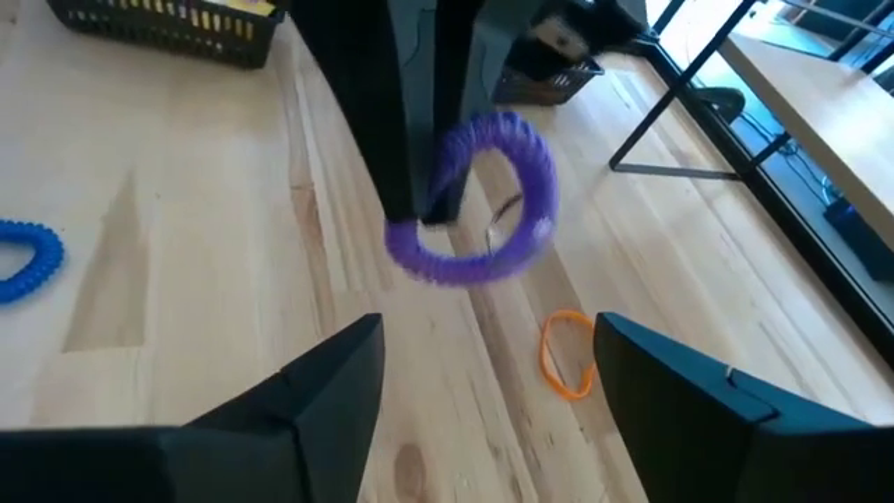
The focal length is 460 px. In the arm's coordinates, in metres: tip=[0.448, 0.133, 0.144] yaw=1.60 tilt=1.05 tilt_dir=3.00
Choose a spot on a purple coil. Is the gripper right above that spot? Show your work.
Purple coil: pixel (497, 132)
Going straight down, the gripper lands at: (392, 470)
Error right in the picture ≈ -0.008 m, after correcting for the viewing angle (in raw pixels, the point is right of the landing spot)
Error up in the picture ≈ 0.040 m
Picture right, in the arm's axes = (cos(yaw), sin(yaw)) = (cos(1.60), sin(1.60)) = (-0.029, 1.000)
Picture up, in the arm's axes = (-sin(yaw), cos(yaw)) = (-1.000, -0.029)
Move = error right × picture right + error up × picture up = -0.008 × (-0.029, 1.000) + 0.040 × (-1.000, -0.029) = (-0.040, -0.009) m
Target = tip + move = (0.448, 0.133) + (-0.040, -0.009) = (0.408, 0.124) m
Distance to move = √((-0.040)² + (-0.009)²) = 0.041 m
Lined up (within 0.02 m)? 0.041 ≥ 0.02, so no
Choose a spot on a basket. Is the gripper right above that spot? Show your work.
Basket: pixel (200, 28)
Going straight down, the gripper lands at: (392, 470)
Error right in the picture ≈ -0.168 m
Error up in the picture ≈ 0.264 m
Picture right, in the arm's axes = (cos(yaw), sin(yaw)) = (cos(1.60), sin(1.60)) = (-0.029, 1.000)
Picture up, in the arm's axes = (-sin(yaw), cos(yaw)) = (-1.000, -0.029)
Move = error right × picture right + error up × picture up = -0.168 × (-0.029, 1.000) + 0.264 × (-1.000, -0.029) = (-0.259, -0.176) m
Target = tip + move = (0.448, 0.133) + (-0.259, -0.176) = (0.189, -0.043) m
Distance to move = √((-0.259)² + (-0.176)²) = 0.313 m
Lined up (within 0.02 m)? 0.313 ≥ 0.02, so no
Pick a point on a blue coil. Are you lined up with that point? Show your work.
Blue coil: pixel (30, 235)
Going straight down, the gripper lands at: (392, 470)
Error right in the picture ≈ -0.193 m
Error up in the picture ≈ 0.090 m
Picture right, in the arm's axes = (cos(yaw), sin(yaw)) = (cos(1.60), sin(1.60)) = (-0.029, 1.000)
Picture up, in the arm's axes = (-sin(yaw), cos(yaw)) = (-1.000, -0.029)
Move = error right × picture right + error up × picture up = -0.193 × (-0.029, 1.000) + 0.090 × (-1.000, -0.029) = (-0.084, -0.196) m
Target = tip + move = (0.448, 0.133) + (-0.084, -0.196) = (0.364, -0.063) m
Distance to move = √((-0.084)² + (-0.196)²) = 0.213 m
Lined up (within 0.02 m)? 0.213 ≥ 0.02, so no
